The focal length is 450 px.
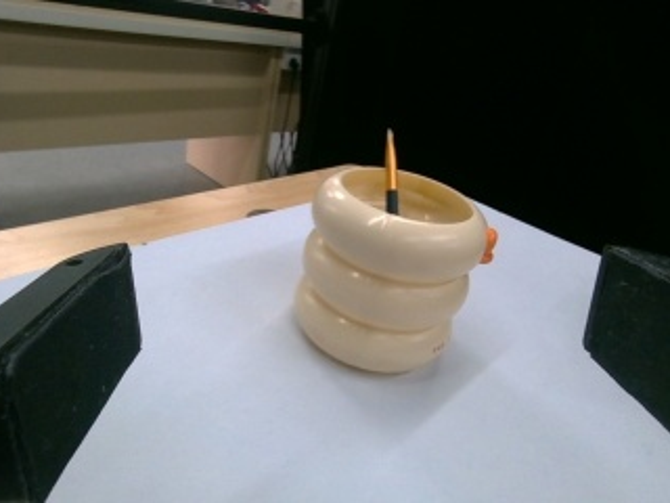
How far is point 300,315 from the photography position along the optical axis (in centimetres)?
28.5

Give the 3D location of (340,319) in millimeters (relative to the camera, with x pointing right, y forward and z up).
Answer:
(3, 261, -39)

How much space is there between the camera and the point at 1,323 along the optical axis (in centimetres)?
6.0

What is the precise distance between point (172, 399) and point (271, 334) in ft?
0.25

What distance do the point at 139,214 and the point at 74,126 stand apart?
3.852 feet

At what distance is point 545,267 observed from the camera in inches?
17.93

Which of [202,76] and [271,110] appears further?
[271,110]

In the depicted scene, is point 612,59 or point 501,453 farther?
point 612,59

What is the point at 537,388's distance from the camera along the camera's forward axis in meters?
0.29

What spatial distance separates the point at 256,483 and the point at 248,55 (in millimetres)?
1722

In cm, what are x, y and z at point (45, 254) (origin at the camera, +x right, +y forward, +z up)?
(-22.2, 33.5, -0.2)

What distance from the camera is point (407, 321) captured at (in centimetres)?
24.9

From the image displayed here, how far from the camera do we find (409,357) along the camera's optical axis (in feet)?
0.85

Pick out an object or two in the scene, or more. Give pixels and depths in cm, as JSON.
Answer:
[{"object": "cream ringed pen holder", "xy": [392, 271], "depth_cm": 23.4}, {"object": "pencil", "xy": [392, 172], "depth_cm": 29.0}]

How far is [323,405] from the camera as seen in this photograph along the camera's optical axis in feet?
0.79

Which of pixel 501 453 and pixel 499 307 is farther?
pixel 499 307

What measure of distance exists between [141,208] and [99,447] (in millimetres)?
284

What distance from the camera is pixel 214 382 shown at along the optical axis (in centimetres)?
24.0
